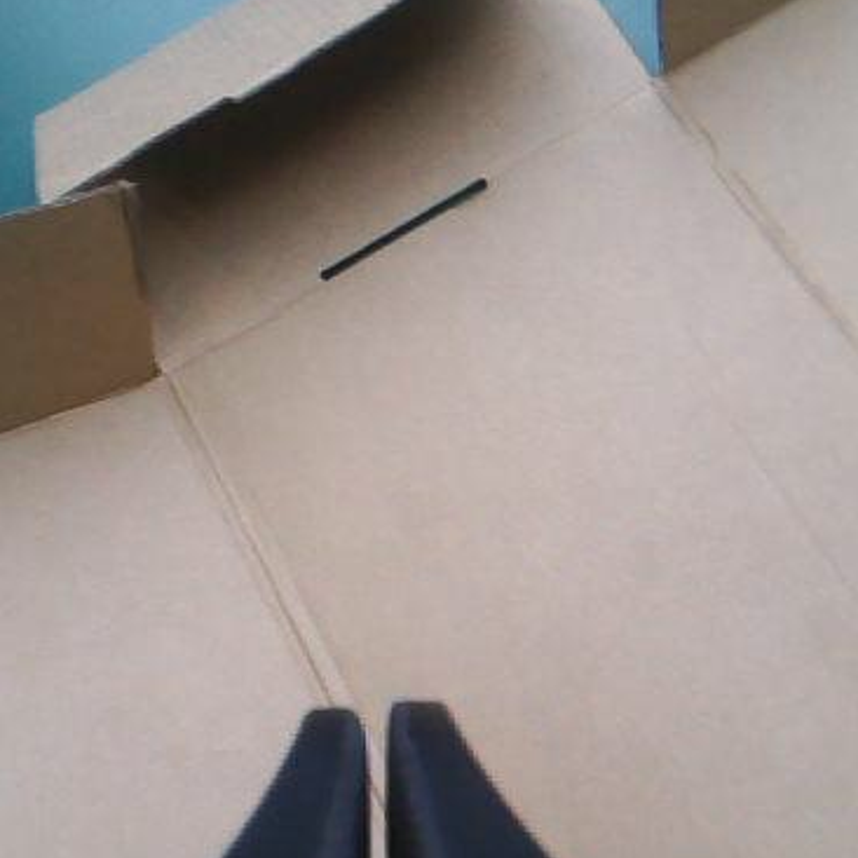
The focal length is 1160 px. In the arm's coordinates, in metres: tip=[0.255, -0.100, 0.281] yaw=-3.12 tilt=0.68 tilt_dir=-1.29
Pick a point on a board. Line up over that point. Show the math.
Board: at (608, 521)
Spot straight below the gripper: (532, 814)
Offset right in the picture ≈ 0.028 m
Offset up in the picture ≈ 0.080 m
Picture right, in the arm's axes = (cos(yaw), sin(yaw)) = (cos(-3.12), sin(-3.12)) = (-1.000, -0.022)
Picture up, in the arm's axes = (-sin(yaw), cos(yaw)) = (0.022, -1.000)
Move = offset right · picture right + offset up · picture up = 0.028 · (-1.000, -0.022) + 0.080 · (0.022, -1.000) = (-0.026, -0.081) m
Goal = tip + move = (0.255, -0.100) + (-0.026, -0.081) = (0.229, -0.181) m
Length of the move = √((-0.026)² + (-0.081)²) = 0.085 m
Already lined up (within 0.02 m)? 0.085 ≥ 0.02, so no
